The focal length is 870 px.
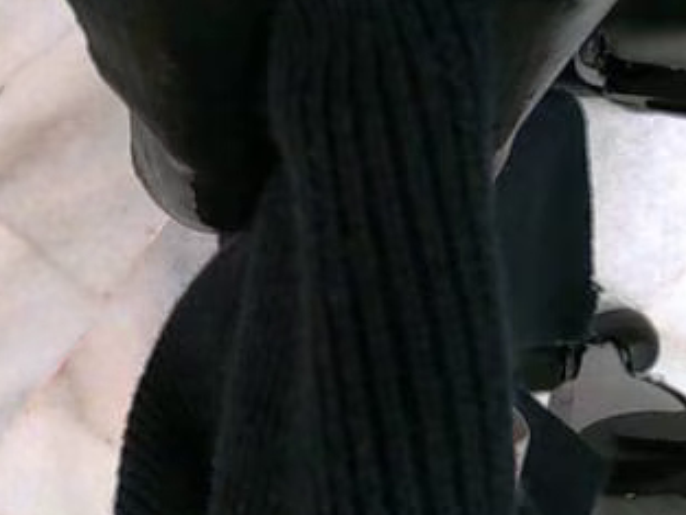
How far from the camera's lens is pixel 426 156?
0.06 m

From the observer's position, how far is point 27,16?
0.76 m

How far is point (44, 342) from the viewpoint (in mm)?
808

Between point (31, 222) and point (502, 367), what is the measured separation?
78.9cm

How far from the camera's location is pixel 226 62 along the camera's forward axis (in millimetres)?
62

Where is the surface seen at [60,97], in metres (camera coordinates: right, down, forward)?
(-0.253, -0.143, 0.769)

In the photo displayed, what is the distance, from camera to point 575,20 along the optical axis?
6.6 centimetres

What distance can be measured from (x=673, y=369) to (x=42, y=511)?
2.000 feet

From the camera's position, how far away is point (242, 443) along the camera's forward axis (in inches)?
2.51

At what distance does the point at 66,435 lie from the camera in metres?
0.83

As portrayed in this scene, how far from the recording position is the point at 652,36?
377mm

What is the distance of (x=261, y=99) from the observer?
6.3cm

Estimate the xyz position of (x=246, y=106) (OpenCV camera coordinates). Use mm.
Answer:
(-7, -11, 64)

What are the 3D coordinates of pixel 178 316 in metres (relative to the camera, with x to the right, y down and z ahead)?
(-0.016, 0.006, 0.082)

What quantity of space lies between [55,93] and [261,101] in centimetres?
76.0
